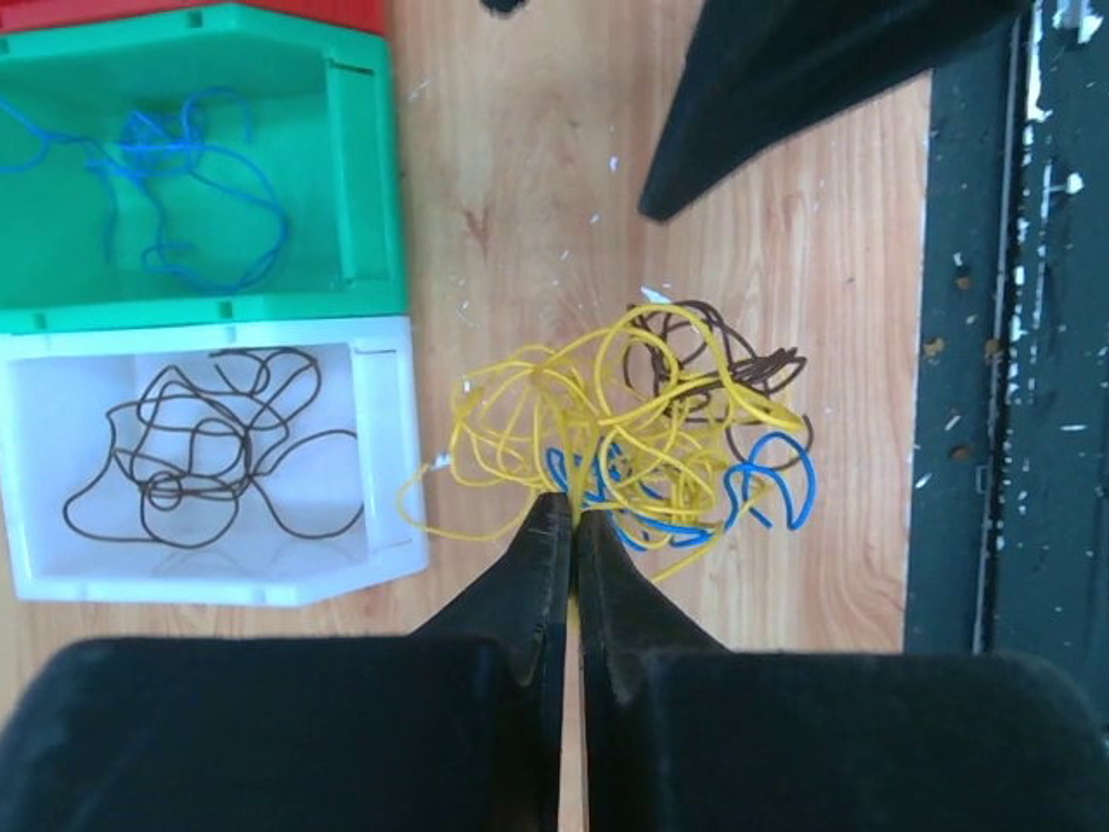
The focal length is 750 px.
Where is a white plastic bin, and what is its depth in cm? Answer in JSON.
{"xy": [58, 377], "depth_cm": 35.1}
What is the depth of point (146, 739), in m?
0.032
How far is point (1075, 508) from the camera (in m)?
0.333
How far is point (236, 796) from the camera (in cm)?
3.0
